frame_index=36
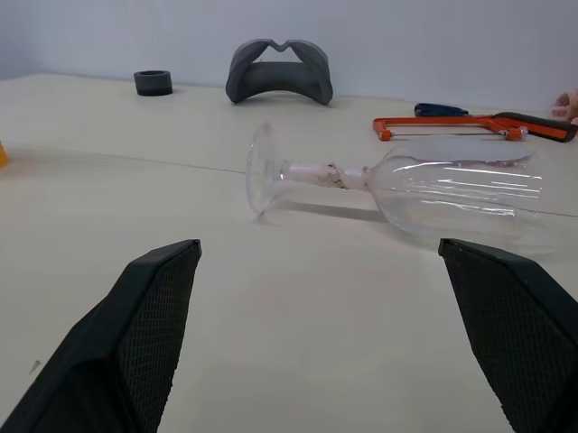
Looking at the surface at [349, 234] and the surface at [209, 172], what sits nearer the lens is the surface at [349, 234].
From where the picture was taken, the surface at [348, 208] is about 28 centimetres away.
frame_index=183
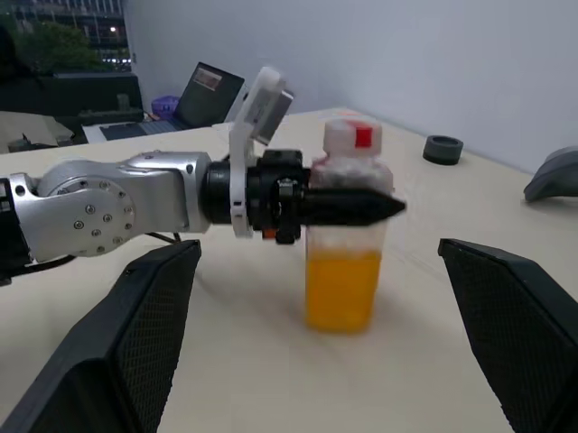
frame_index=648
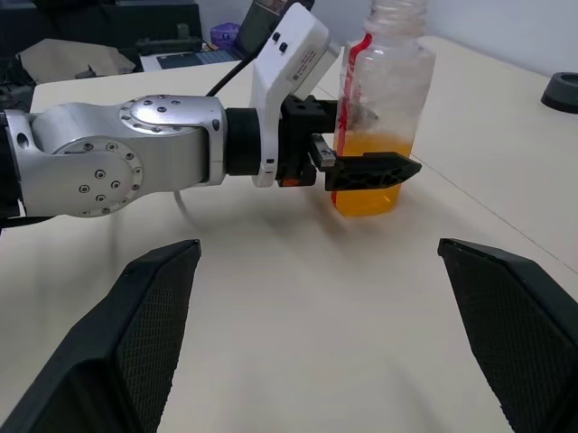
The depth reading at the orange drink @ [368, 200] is 30 centimetres.
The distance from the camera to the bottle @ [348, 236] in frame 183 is 25 centimetres.
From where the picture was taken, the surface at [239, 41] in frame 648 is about 104 centimetres away.
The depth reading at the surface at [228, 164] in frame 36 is 36 centimetres.
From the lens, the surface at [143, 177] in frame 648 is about 22 centimetres away.
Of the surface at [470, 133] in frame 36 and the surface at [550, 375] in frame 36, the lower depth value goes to the surface at [550, 375] in frame 36.
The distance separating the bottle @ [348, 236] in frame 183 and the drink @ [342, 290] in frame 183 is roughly 5 centimetres.
